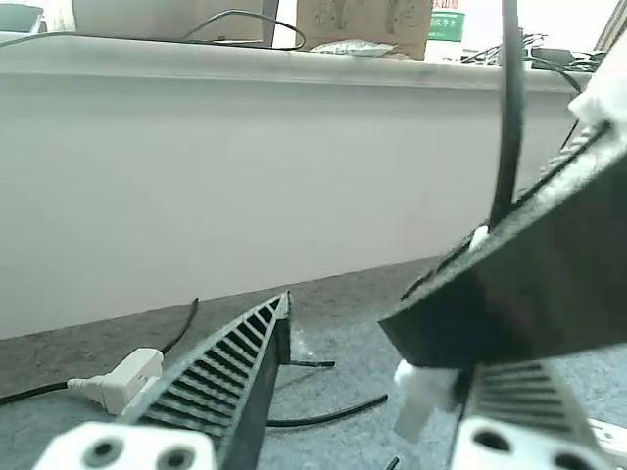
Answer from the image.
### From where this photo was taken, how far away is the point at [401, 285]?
21.2 inches.

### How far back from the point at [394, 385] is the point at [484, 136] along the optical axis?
8.7 inches.

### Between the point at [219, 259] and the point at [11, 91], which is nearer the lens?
The point at [11, 91].

